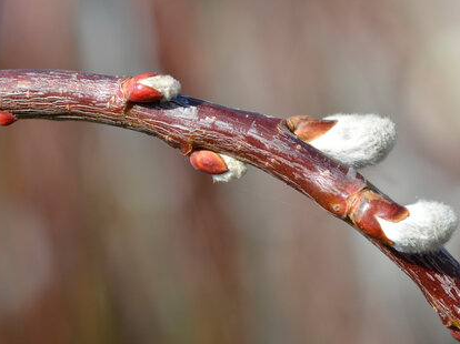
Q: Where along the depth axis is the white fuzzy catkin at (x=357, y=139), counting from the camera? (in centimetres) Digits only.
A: 10.9
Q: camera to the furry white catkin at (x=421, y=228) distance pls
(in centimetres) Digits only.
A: 10.0
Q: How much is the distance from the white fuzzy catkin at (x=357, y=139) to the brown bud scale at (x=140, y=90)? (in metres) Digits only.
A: 0.028
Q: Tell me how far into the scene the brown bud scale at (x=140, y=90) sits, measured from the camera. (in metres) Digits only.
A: 0.111
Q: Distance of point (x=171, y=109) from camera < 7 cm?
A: no
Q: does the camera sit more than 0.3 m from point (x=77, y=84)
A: no
